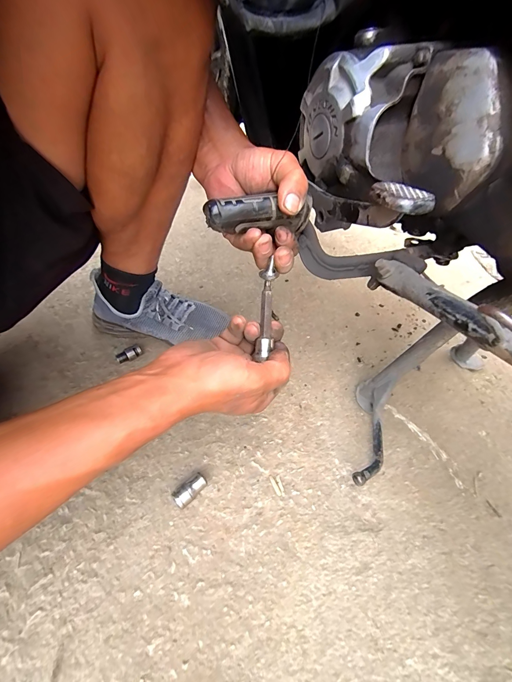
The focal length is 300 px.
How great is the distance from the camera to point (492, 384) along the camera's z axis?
1.557 ft

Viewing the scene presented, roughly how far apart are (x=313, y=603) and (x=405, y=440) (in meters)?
0.221

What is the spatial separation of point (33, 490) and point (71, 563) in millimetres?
185

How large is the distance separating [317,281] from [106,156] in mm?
485

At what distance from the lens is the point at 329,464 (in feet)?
1.256

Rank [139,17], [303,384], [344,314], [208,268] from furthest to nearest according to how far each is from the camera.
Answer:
[208,268]
[344,314]
[303,384]
[139,17]

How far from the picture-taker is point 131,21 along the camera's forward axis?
19.4 cm

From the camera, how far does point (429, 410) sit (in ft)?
1.431

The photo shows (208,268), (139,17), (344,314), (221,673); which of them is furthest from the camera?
(208,268)

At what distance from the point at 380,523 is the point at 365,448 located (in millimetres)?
87

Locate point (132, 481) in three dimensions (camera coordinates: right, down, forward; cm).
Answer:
(-15.2, 17.3, 36.7)

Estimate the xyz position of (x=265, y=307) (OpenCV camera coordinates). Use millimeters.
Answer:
(10, -32, 288)

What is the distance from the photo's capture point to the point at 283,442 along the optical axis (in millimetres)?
403

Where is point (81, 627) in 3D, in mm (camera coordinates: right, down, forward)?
(-159, 262, 273)

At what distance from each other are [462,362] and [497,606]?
0.325 metres

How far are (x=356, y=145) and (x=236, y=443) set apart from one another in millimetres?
359

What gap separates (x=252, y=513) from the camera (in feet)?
1.131

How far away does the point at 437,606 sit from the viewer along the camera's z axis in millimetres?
286

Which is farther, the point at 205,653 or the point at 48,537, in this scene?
the point at 48,537

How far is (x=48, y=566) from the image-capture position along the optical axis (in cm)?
30.7

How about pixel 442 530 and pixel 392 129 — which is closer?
pixel 392 129

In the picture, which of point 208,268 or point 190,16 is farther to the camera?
point 208,268

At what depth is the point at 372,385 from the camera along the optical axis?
0.431 m
